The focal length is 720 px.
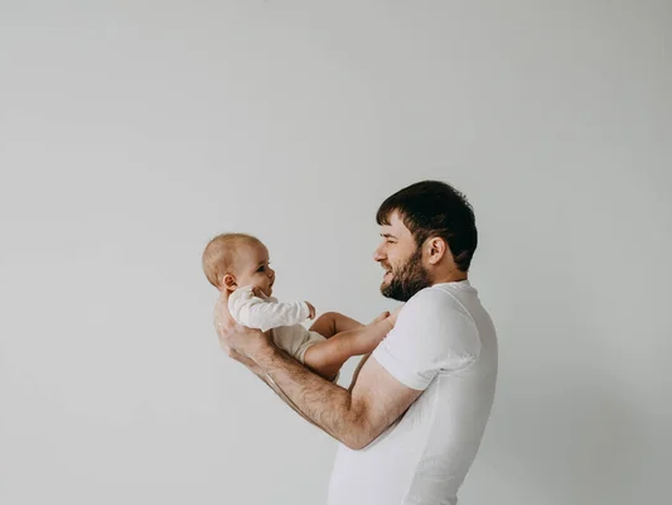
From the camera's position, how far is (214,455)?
244cm

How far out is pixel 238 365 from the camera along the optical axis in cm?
244

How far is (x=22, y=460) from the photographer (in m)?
2.45

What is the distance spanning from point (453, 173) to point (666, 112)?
2.50 ft

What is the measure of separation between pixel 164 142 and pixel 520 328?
1368 millimetres

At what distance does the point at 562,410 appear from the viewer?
240 centimetres

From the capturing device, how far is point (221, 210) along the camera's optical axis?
2466 millimetres

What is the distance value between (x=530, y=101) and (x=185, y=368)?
149cm

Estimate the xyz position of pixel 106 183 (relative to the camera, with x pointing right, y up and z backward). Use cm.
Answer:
(-79, 24, -249)

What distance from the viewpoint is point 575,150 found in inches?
96.4

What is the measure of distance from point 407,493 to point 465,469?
0.17 metres

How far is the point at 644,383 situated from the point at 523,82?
1.10 meters

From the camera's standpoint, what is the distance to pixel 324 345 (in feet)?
5.77

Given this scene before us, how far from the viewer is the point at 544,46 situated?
2488 mm

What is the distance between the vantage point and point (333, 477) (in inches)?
70.0

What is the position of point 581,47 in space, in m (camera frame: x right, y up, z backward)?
(0.85, 0.71, -2.48)

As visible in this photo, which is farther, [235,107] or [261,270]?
[235,107]

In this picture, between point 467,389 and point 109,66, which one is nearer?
point 467,389

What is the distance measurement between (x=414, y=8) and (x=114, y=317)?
1488mm

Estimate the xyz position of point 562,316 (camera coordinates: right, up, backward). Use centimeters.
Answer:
(76, -21, -239)

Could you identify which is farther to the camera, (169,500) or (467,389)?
(169,500)
